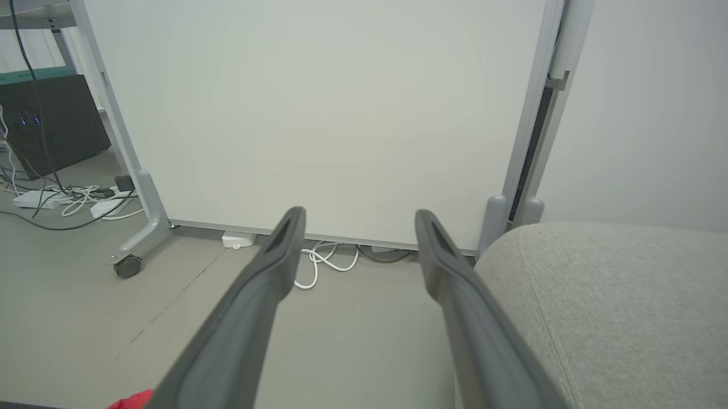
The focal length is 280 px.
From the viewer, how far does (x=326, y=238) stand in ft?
2.587

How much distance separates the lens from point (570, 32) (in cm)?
46.0

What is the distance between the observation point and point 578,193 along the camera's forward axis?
590mm

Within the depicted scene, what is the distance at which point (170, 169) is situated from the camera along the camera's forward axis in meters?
0.776

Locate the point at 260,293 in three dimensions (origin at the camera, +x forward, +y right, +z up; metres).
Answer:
(0.074, -0.027, -0.024)

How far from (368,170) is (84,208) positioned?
1219mm

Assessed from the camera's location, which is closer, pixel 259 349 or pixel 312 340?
pixel 259 349

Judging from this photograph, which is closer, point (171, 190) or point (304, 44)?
point (304, 44)

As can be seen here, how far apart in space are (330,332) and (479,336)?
2.002 ft

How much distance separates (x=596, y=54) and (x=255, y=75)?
2.145 ft

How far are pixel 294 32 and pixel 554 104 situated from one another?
0.523 m

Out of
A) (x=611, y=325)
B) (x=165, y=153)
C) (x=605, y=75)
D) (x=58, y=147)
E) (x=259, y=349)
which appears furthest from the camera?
(x=58, y=147)

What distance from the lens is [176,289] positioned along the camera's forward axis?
71.8 centimetres

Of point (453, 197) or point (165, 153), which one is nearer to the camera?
point (453, 197)

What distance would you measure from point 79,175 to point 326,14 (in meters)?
1.751

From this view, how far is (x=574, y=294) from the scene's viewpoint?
0.797ft

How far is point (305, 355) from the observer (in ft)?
1.843

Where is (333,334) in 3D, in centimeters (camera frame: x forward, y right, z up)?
(60.4, -5.9, -28.4)

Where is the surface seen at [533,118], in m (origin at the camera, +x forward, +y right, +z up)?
(0.539, 0.340, 0.169)

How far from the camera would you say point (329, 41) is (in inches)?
21.28

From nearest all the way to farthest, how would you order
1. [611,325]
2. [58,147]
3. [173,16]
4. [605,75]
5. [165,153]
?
[611,325] < [605,75] < [173,16] < [165,153] < [58,147]

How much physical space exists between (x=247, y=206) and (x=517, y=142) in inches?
27.36

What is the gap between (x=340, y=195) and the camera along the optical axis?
0.710 meters
